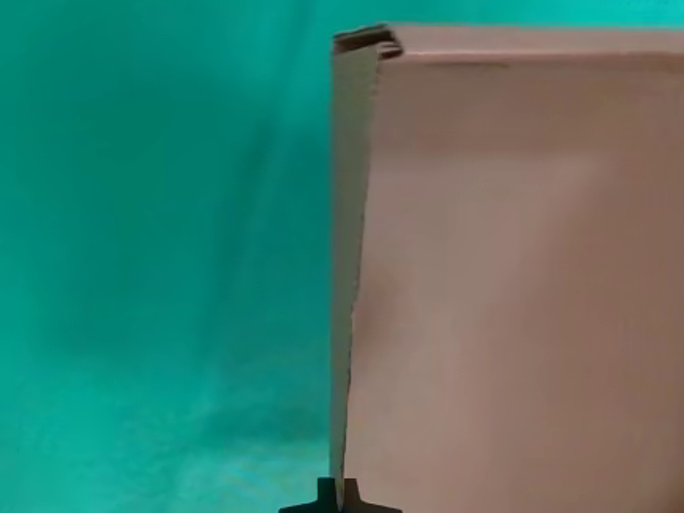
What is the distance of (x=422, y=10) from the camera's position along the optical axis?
27.3 cm

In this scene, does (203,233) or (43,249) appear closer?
(43,249)

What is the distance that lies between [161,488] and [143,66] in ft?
0.473

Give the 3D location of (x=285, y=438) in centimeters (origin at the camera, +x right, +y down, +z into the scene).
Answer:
(-2.4, 7.7, 25.7)

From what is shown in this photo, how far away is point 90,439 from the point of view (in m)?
0.194

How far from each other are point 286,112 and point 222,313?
7.8cm

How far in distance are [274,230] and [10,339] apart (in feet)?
0.326

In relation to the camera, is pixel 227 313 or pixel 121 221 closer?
pixel 121 221

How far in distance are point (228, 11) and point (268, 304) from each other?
0.105 meters

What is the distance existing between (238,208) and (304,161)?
35 mm

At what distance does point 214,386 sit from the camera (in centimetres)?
22.6

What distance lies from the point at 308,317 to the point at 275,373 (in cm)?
2.7

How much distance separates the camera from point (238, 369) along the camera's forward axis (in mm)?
233

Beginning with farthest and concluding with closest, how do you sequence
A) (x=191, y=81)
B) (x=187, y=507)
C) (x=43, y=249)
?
(x=187, y=507) → (x=191, y=81) → (x=43, y=249)

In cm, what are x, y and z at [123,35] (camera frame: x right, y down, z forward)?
(-6.4, -6.5, 18.0)

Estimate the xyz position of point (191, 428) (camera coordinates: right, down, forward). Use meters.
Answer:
(-0.055, 0.063, 0.222)

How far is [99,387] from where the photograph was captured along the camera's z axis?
193mm

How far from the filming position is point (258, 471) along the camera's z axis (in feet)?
0.818

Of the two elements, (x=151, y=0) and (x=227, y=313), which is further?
(x=227, y=313)

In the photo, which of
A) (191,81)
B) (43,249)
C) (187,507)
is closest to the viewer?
(43,249)

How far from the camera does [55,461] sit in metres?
0.186

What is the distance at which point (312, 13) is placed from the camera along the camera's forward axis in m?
0.229

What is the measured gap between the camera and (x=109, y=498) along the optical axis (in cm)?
20.2
